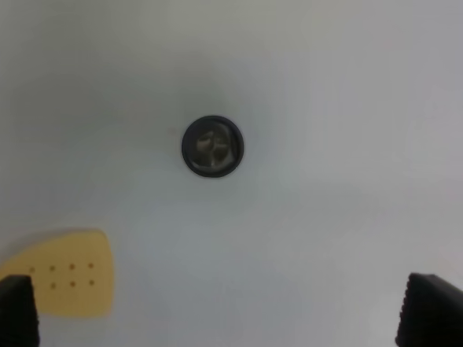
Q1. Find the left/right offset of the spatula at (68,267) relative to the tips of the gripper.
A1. Around 0.079 m left.

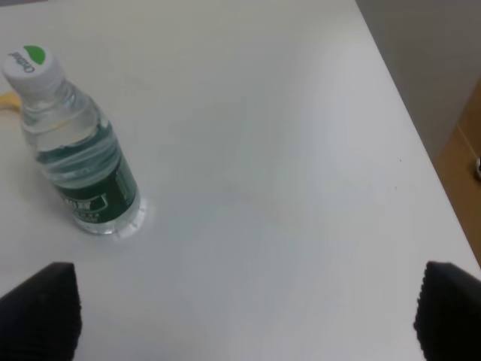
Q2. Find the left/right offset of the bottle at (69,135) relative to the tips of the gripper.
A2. Around 0.112 m left.

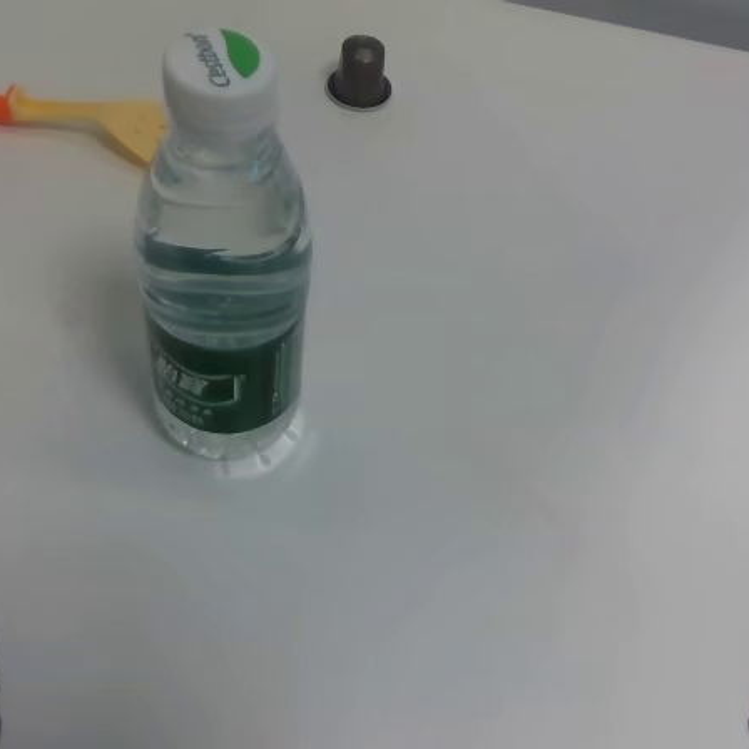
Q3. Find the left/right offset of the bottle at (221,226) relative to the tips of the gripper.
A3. Around 0.041 m left.

